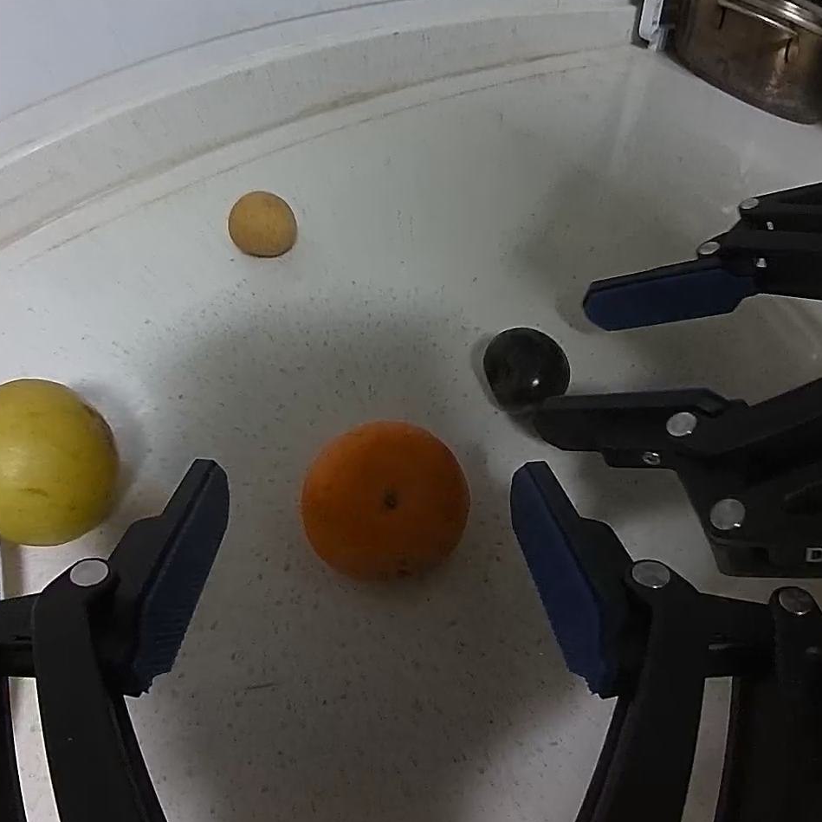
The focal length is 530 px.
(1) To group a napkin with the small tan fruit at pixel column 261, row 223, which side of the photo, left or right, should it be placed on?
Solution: left
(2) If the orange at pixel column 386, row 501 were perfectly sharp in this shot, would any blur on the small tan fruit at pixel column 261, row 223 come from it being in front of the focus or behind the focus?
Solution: behind the focus
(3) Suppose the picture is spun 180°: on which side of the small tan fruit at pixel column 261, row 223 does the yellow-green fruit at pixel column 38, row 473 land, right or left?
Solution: right
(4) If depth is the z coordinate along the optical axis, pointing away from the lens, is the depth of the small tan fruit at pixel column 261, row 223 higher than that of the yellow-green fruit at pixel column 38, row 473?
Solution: yes
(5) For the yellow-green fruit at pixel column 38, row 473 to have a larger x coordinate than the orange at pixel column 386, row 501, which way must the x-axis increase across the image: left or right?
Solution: left
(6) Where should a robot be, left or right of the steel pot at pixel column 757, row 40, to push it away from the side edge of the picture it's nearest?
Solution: right
